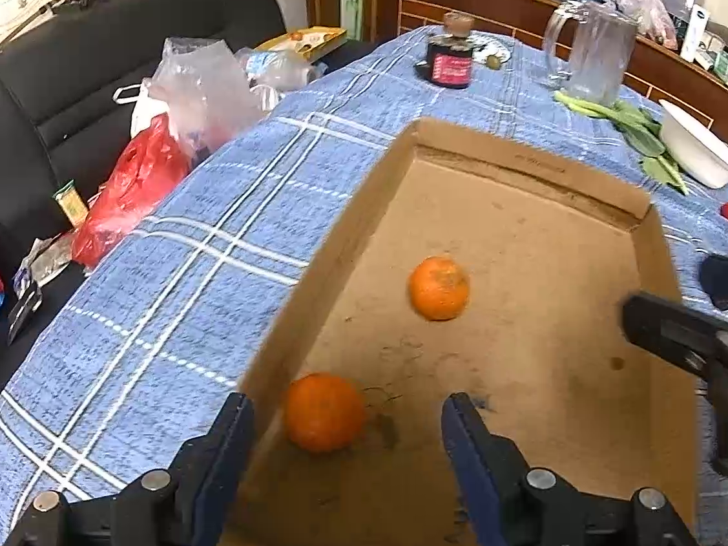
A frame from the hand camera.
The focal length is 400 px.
How wide does the hand have to open to take the tangerine at (323, 410)? [metres] Answer: about 0.034 m
